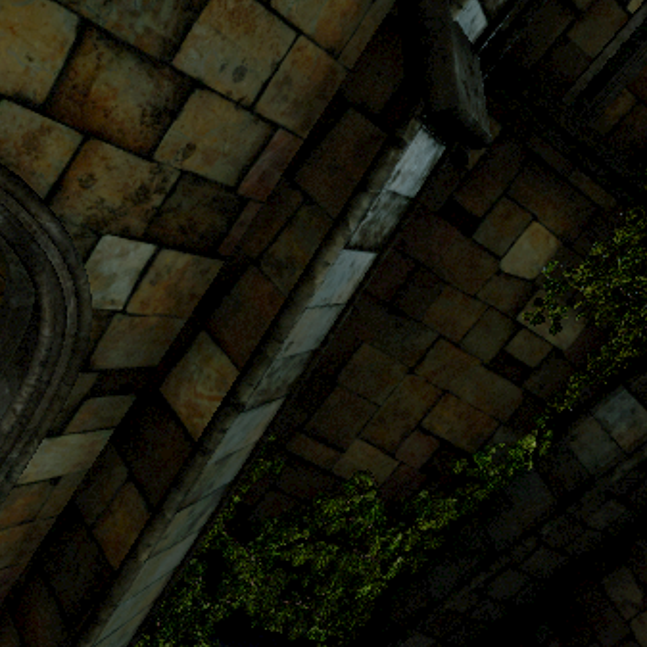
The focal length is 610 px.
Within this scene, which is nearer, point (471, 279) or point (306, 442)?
point (471, 279)

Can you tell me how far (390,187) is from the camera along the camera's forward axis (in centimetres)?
341

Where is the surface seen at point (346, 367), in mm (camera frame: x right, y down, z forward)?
(183, 362, 5820)

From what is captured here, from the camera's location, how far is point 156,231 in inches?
121

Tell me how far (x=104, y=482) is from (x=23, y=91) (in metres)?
2.76

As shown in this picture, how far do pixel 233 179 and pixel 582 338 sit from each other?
438cm

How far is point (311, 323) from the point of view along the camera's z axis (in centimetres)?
380

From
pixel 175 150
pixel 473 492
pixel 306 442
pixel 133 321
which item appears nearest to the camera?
pixel 175 150

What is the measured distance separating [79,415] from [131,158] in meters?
1.77

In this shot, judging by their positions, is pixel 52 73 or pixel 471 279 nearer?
pixel 52 73

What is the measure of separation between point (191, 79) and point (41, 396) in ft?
6.16

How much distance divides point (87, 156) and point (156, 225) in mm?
604

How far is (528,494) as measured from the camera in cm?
648

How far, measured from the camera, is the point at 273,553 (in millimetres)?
6376

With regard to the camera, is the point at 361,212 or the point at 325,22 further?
the point at 361,212

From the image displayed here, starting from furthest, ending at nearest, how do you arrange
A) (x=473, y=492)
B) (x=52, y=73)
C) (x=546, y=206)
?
(x=473, y=492) > (x=546, y=206) > (x=52, y=73)

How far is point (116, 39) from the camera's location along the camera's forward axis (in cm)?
224

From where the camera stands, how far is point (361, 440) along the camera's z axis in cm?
626

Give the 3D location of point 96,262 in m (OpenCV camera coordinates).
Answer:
(-1.13, -0.31, 2.93)

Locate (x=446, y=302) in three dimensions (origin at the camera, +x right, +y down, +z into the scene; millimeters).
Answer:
(1082, -232, 5755)

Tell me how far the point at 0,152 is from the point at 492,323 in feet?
15.5

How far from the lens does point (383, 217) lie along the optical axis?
3.63m

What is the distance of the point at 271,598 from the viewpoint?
653 cm
